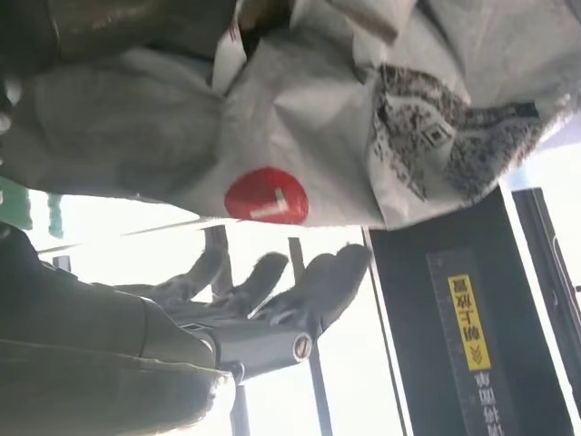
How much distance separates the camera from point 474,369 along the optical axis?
390 millimetres

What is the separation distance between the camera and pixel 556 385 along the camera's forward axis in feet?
1.259

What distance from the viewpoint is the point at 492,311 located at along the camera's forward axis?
0.401 meters

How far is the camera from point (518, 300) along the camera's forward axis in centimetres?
40.3

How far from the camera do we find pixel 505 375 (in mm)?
388

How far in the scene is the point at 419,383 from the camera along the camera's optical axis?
1.279ft

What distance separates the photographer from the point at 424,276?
0.412 meters

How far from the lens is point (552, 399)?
1.250 ft

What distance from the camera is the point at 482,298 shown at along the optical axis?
1.327 feet

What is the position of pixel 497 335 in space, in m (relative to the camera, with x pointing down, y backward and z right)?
(0.118, -0.396, 0.205)
